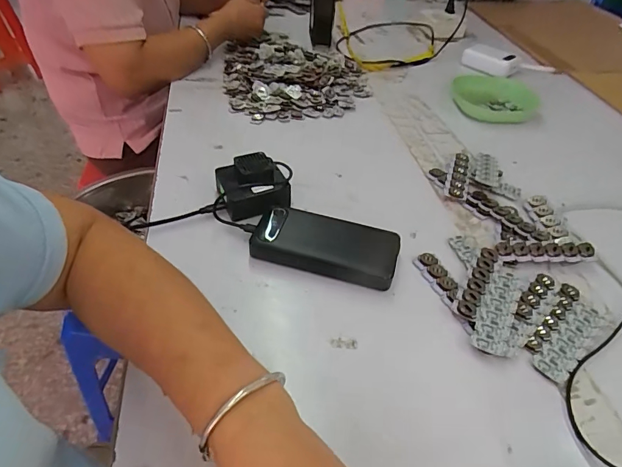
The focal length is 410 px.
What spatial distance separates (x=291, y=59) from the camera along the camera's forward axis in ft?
2.57

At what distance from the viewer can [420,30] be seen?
40.95 inches

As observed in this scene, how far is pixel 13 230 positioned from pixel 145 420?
0.581 ft

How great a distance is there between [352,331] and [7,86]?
102.43 inches

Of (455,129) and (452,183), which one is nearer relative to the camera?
(452,183)

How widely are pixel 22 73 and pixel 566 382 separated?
278.6 cm

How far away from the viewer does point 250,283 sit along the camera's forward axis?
43.1 centimetres

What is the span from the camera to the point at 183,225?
0.49m

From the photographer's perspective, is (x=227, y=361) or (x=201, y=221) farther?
(x=201, y=221)

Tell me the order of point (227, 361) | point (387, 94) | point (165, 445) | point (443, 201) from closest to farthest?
point (227, 361) → point (165, 445) → point (443, 201) → point (387, 94)

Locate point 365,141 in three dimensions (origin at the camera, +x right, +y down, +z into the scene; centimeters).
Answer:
(8.4, -14.2, 64.3)

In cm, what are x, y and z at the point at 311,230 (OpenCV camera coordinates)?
(0.1, -0.4, 46.4)

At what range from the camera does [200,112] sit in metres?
0.68

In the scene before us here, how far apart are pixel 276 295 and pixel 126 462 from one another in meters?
0.18

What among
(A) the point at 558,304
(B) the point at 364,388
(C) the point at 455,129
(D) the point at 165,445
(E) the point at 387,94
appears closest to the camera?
(D) the point at 165,445

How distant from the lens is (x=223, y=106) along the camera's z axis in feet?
2.28

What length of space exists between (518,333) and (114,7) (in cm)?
70.5

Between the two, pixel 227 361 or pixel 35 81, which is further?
pixel 35 81

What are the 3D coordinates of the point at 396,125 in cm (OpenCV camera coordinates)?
(14.4, -18.1, 69.7)

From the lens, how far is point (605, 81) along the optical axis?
40.62 inches

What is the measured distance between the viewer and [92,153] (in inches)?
34.77

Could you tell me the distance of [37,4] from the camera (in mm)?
688

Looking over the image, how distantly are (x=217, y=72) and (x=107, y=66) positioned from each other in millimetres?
186
